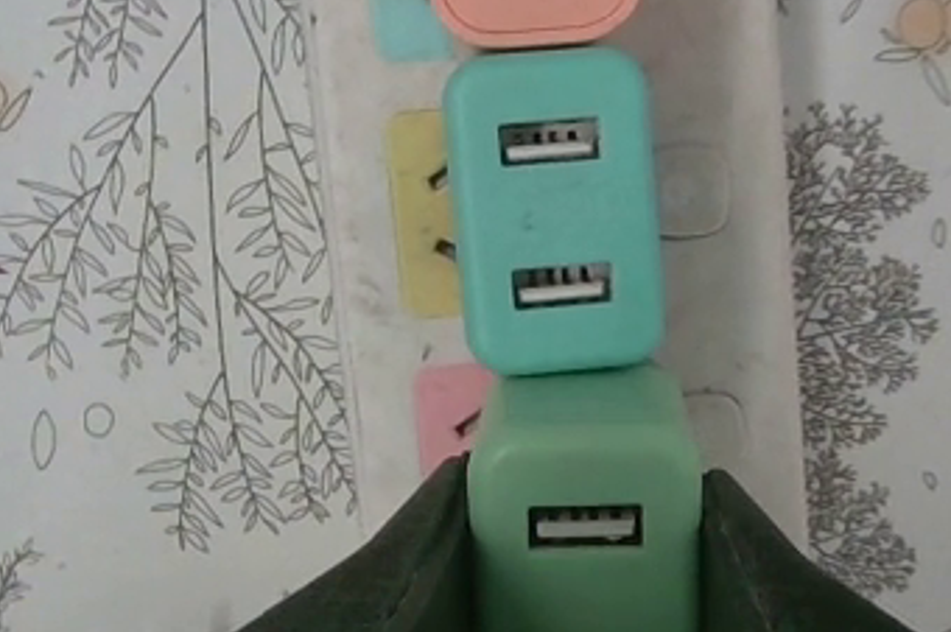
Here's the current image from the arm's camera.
**If the green plug at (583, 465) gets picked up only if it is not closer to the camera than the socket strip, does the green plug at (583, 465) get picked up?**
no

**Poking the socket strip so it moves toward the image's vertical centre line: right or left side?**
right

**If a loop walks image rows from top to bottom, which of the socket strip or the green plug at (583, 465) does it hit first?**
the socket strip

**In Hebrew reading order, which of the socket strip or the teal plug at (546, 127) would be read last?**
the teal plug

**Suppose a sound pulse were emitted from the camera. Which would it hit later, the green plug at (583, 465) or the socket strip?**
the socket strip

